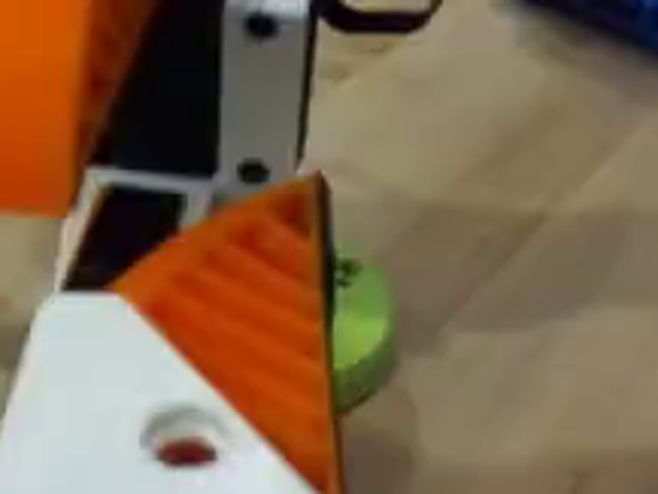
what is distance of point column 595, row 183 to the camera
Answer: About 49.8 centimetres
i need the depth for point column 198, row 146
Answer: About 24.1 centimetres
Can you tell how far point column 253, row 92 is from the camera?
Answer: About 23.7 centimetres
